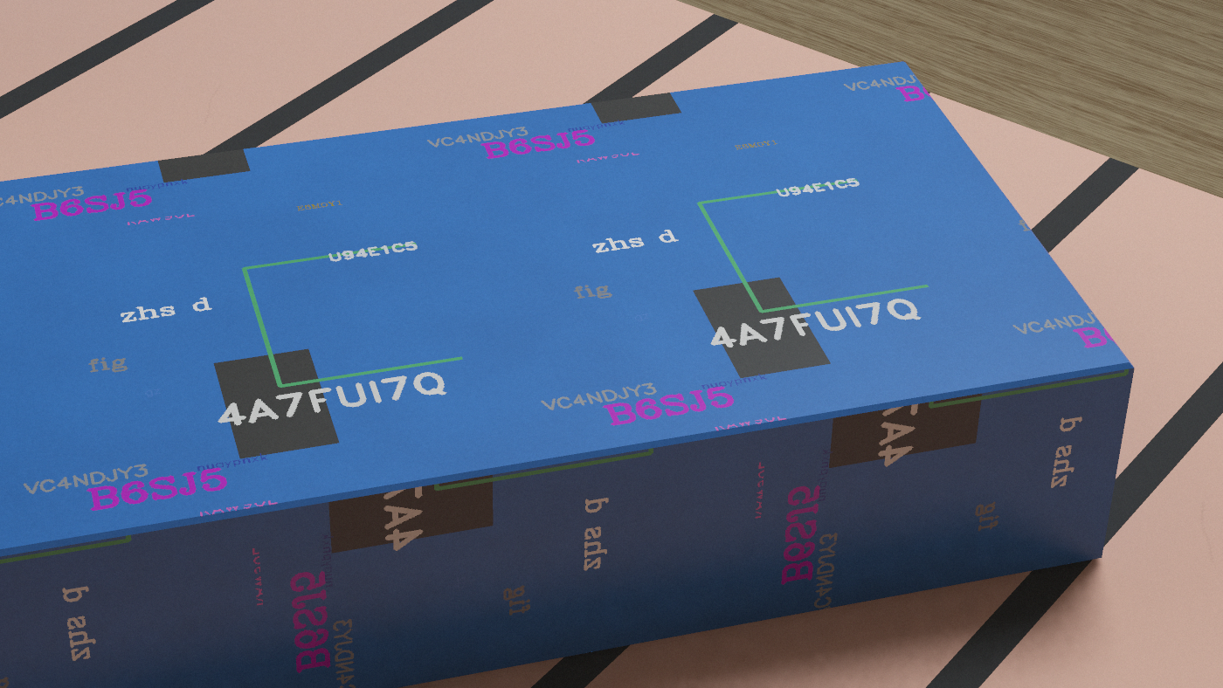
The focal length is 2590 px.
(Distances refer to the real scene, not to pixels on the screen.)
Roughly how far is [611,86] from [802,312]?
0.540 feet

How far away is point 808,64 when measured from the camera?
62.3 cm

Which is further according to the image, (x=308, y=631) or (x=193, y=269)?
(x=193, y=269)

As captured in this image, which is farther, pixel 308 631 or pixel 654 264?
pixel 654 264

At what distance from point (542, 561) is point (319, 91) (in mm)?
203

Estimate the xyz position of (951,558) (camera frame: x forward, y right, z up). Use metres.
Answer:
(0.466, 0.061, -0.039)

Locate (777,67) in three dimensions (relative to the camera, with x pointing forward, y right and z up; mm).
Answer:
(621, 40, 66)

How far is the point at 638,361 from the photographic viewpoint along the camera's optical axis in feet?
1.472

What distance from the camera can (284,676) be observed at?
43.7 centimetres

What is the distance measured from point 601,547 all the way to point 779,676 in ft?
0.132

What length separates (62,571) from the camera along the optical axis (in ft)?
1.348

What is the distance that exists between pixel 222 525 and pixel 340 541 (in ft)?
0.067

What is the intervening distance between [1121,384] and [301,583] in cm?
14.6

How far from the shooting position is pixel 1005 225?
48.5cm

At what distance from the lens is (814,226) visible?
1.588 feet

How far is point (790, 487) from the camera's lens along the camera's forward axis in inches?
17.51

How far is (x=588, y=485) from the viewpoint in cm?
43.1

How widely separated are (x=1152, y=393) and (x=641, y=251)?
11.5 cm

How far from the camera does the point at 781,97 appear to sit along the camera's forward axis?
0.522m

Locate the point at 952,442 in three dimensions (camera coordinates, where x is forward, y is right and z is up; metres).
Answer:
(0.449, 0.059, -0.017)
